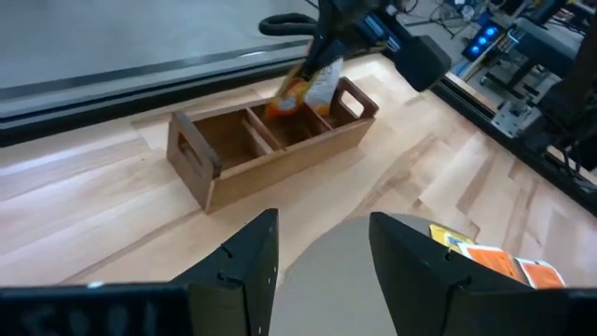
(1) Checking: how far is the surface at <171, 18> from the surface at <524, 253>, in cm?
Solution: Roughly 241.0 centimeters
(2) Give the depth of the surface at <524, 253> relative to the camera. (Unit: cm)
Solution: Roughly 40.6 centimeters
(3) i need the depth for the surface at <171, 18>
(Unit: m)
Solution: Roughly 2.111 meters
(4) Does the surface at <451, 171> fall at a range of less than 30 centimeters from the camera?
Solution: No
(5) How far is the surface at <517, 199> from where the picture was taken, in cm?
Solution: Roughly 48.9 centimeters
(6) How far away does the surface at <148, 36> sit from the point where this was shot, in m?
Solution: Roughly 1.878 meters
